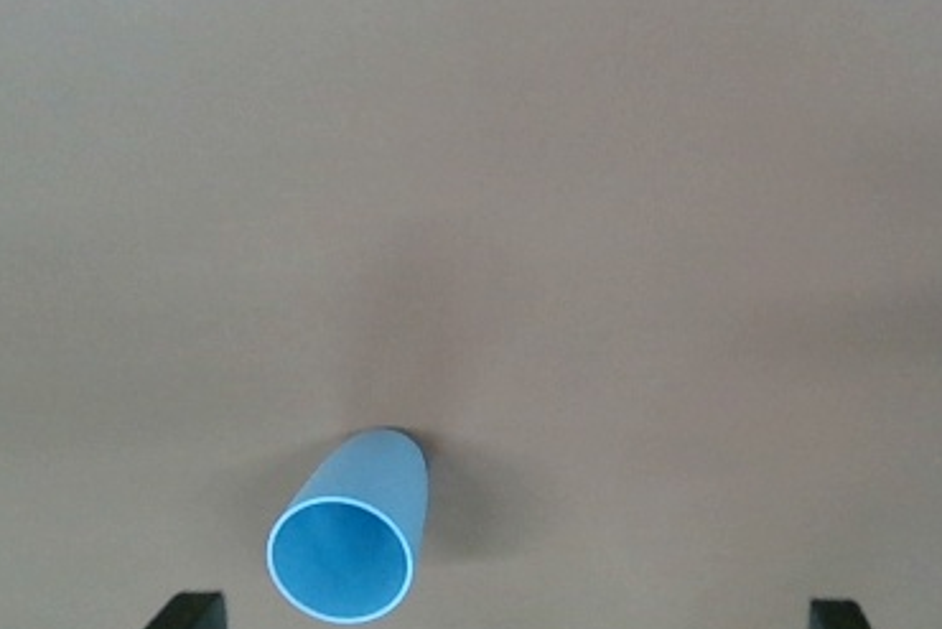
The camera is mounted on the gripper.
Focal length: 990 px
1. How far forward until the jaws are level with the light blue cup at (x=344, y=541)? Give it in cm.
Roughly 40.0 centimetres.
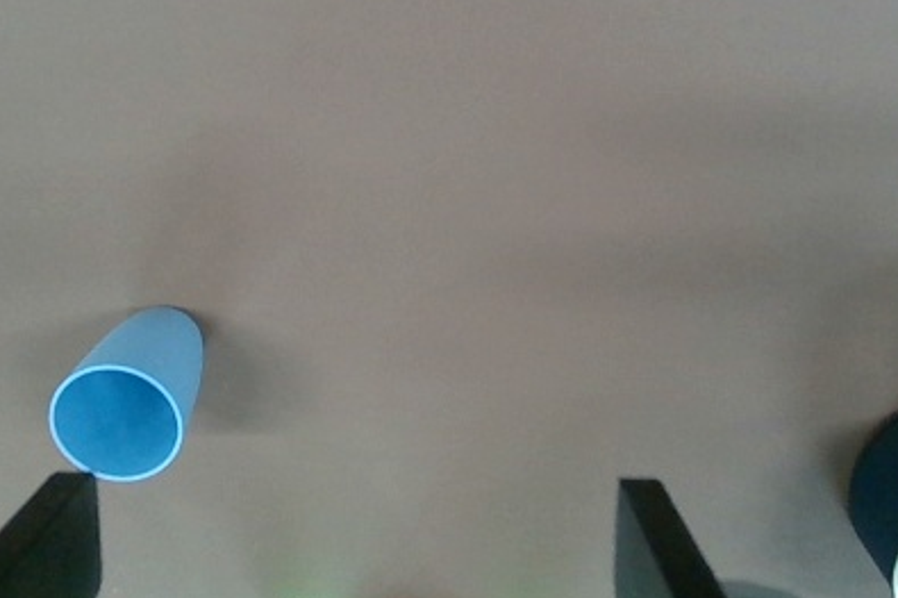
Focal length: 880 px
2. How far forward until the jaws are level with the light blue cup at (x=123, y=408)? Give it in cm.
Roughly 39.0 centimetres.
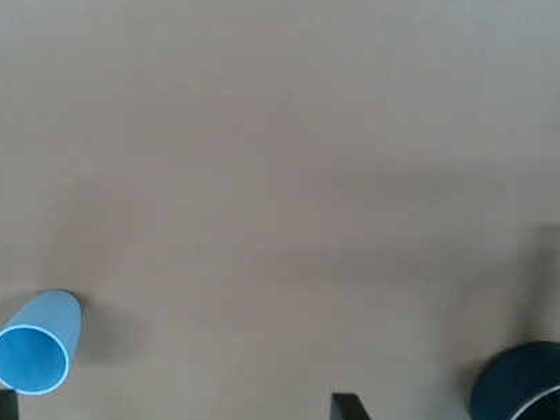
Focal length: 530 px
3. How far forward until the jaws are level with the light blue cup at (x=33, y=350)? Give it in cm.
Roughly 39.0 centimetres.
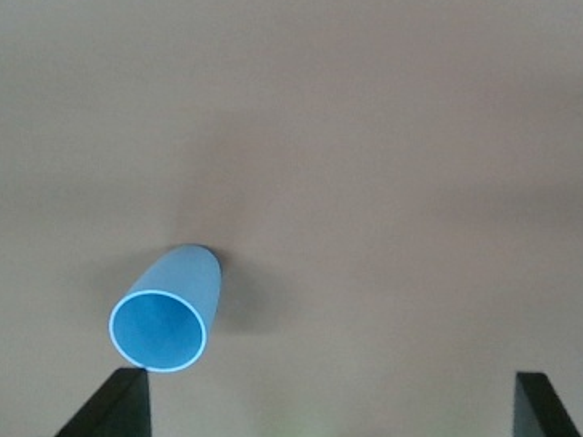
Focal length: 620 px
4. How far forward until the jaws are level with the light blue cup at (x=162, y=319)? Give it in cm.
Roughly 37.9 centimetres.
